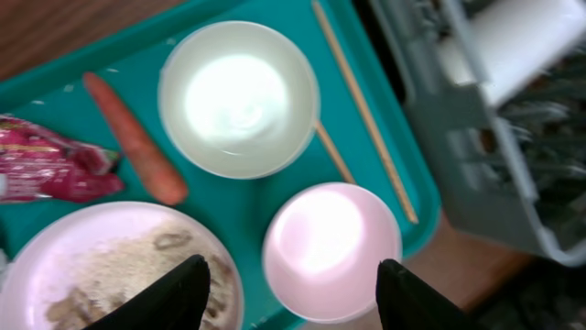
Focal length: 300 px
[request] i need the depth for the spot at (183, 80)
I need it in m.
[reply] 0.230
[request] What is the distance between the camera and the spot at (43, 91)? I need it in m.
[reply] 0.240
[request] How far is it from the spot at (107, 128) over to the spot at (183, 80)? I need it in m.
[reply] 0.085
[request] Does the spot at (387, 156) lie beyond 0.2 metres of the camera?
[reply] yep
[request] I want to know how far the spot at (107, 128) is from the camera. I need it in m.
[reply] 0.253
